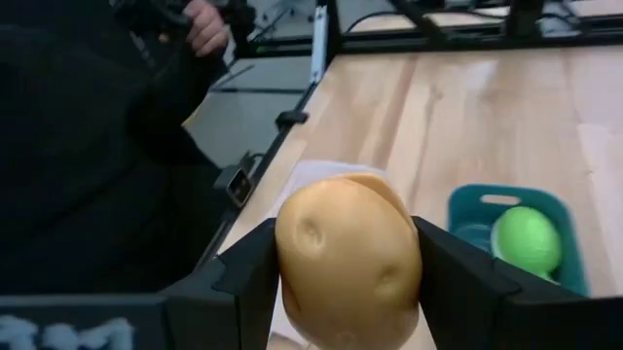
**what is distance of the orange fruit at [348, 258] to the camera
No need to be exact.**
I'd estimate 8cm.

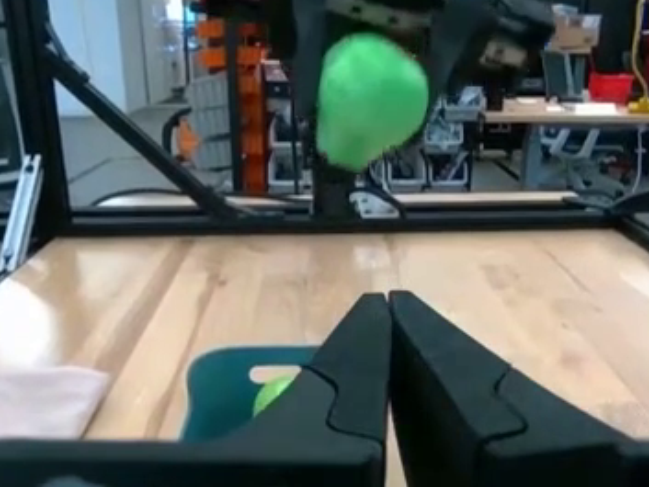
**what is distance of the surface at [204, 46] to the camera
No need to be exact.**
I'd estimate 251cm.

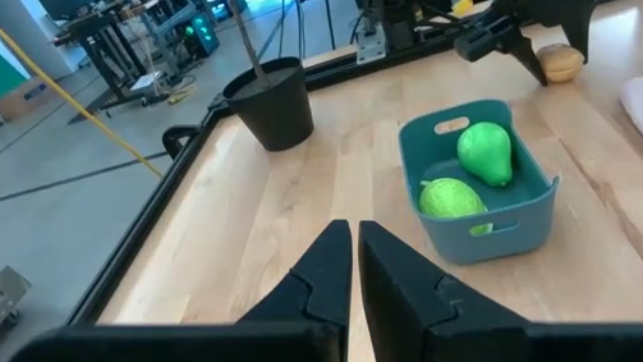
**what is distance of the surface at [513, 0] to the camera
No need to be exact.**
I'd estimate 42cm.

